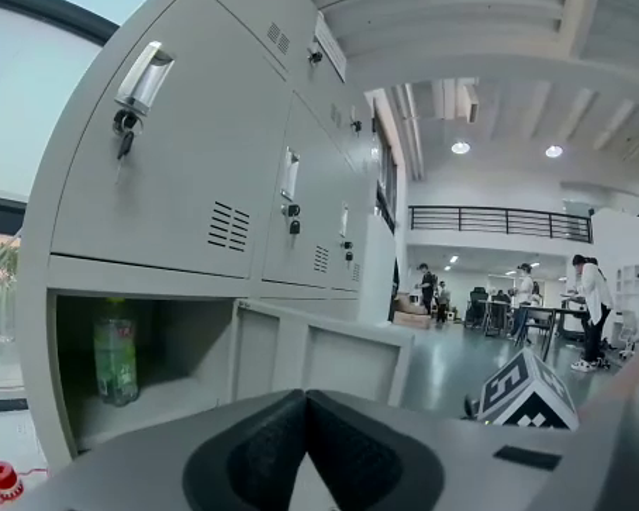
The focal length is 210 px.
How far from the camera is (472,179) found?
18.027 feet

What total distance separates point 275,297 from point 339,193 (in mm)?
391

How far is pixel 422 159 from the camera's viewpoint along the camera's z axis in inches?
236.96

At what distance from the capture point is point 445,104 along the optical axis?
154.77 inches

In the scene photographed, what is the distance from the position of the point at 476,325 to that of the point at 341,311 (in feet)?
19.16

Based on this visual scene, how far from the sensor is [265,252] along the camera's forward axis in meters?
0.36

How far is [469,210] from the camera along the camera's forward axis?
5.69 m

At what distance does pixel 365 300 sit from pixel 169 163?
0.81m

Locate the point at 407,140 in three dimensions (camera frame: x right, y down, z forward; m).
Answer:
(2.254, -2.983, 5.040)

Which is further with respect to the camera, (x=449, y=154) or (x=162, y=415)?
(x=449, y=154)

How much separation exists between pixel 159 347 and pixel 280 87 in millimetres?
662

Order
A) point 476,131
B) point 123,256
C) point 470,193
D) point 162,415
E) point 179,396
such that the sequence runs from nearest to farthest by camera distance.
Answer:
point 123,256
point 162,415
point 179,396
point 476,131
point 470,193

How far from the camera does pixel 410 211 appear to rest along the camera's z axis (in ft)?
20.93

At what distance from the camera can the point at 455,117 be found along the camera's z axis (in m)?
4.20

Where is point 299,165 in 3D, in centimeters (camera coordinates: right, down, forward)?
(-4.2, -19.4, 44.3)

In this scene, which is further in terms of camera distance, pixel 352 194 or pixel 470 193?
pixel 470 193

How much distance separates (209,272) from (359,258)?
63.1cm

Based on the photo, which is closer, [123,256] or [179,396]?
[123,256]

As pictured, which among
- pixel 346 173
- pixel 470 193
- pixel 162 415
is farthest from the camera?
pixel 470 193

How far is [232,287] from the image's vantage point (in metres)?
0.30

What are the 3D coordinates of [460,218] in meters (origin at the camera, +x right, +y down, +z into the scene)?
(4.191, -1.161, 5.777)

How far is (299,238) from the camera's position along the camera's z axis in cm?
45.2

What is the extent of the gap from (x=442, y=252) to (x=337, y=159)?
6.55m
